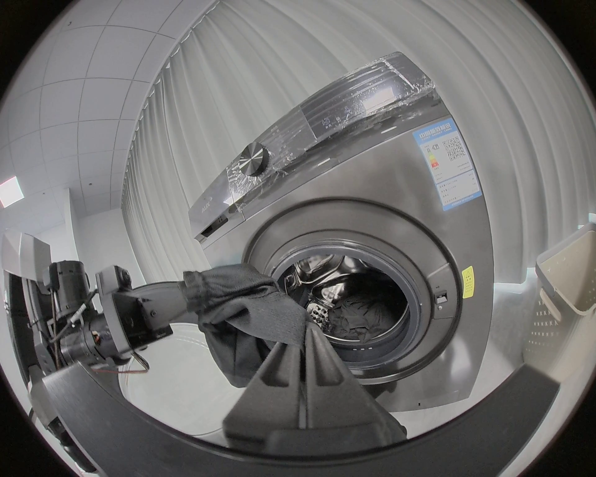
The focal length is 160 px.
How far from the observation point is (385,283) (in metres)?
0.498

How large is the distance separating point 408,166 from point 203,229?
443mm

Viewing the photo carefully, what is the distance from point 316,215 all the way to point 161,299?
0.347 metres

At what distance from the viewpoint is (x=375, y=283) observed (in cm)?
50.8

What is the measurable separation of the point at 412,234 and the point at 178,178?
1450 mm

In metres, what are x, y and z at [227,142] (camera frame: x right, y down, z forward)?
(-0.417, -0.557, 0.803)

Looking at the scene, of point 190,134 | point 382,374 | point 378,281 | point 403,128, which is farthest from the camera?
point 190,134

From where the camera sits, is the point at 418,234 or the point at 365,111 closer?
the point at 365,111

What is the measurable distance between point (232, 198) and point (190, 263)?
130.0 cm

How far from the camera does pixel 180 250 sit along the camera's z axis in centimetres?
128.5

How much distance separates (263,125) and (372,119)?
2.444 ft

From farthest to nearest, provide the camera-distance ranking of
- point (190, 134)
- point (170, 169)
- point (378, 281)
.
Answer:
1. point (170, 169)
2. point (190, 134)
3. point (378, 281)

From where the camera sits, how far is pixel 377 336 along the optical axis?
1.152ft

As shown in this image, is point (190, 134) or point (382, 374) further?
point (190, 134)

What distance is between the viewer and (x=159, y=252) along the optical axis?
1578mm

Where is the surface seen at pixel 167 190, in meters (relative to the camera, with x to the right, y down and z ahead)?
(-1.166, -0.422, 1.145)

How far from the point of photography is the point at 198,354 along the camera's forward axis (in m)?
0.246

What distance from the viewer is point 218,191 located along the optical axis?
328 millimetres

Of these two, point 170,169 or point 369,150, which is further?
point 170,169

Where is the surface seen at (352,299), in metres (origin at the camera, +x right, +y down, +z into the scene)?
(0.179, 0.204, 0.500)

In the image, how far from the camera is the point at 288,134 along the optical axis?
0.230 metres

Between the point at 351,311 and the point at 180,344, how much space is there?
1.545ft

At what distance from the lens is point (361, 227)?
0.235m
